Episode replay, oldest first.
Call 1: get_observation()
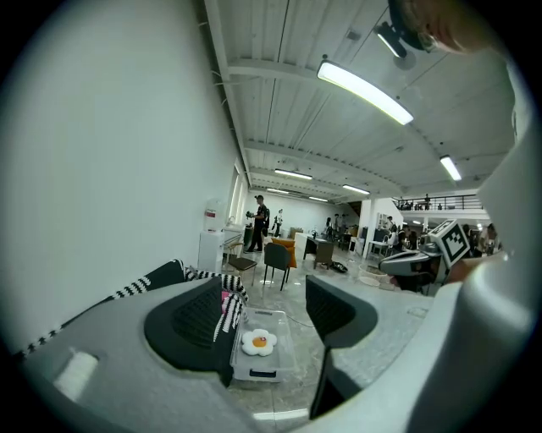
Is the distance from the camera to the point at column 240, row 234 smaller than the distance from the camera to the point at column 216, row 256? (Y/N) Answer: N
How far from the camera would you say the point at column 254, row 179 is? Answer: 16.7 ft
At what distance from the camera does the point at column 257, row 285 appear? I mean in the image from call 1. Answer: 7.1 ft
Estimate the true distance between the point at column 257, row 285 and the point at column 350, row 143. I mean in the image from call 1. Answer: 11.5 ft
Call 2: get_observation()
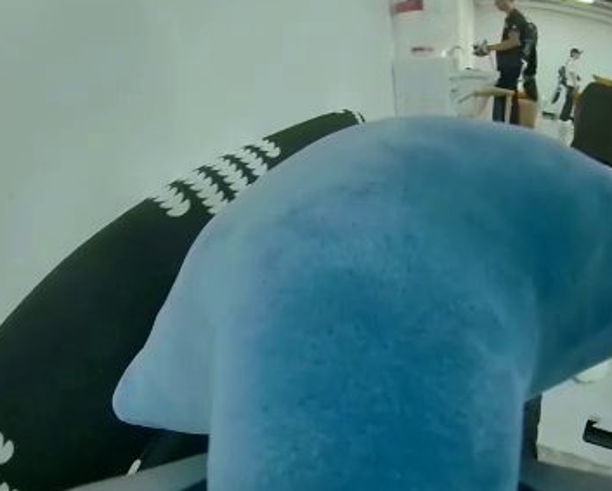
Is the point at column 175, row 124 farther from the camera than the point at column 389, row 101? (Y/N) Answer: N
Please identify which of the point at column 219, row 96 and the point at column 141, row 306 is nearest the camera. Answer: the point at column 141, row 306
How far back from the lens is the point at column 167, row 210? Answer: 1.5 ft
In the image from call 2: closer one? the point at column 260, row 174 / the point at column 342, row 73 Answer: the point at column 260, row 174
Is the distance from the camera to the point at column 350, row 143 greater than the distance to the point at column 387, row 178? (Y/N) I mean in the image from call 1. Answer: N
